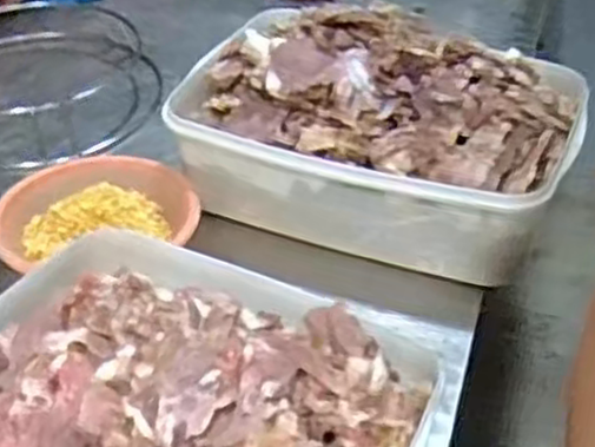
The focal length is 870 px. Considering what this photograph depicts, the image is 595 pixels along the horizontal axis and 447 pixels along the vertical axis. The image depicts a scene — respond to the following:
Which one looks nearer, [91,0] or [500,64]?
[500,64]

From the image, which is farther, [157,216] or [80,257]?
[157,216]

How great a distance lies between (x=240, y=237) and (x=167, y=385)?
365mm

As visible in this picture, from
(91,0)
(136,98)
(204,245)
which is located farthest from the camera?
(91,0)

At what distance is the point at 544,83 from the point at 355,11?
8.47 inches

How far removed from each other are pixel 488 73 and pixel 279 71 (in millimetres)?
202

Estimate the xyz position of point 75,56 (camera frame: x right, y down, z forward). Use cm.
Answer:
(-28.5, -21.6, 113.2)

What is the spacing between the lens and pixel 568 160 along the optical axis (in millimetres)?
780

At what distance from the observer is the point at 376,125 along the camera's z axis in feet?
2.605

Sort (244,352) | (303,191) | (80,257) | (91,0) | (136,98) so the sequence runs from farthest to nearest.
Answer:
(91,0) → (136,98) → (303,191) → (80,257) → (244,352)

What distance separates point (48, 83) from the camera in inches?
43.61

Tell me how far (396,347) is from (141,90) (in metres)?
0.584

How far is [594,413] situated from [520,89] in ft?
1.153

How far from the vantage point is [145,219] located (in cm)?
86.5

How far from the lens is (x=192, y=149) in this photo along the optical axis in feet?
2.694

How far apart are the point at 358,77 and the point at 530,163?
7.09 inches

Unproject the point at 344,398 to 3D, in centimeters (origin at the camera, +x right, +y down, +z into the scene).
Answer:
(3.1, 11.4, 56.4)

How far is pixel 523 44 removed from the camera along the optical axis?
1.287 m

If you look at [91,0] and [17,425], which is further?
[91,0]

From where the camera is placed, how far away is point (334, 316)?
63.5 cm

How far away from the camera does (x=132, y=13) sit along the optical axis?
1.233 meters

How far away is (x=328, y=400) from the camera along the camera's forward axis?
1.848 ft

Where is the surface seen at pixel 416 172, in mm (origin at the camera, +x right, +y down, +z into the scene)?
(107, -45, 772)
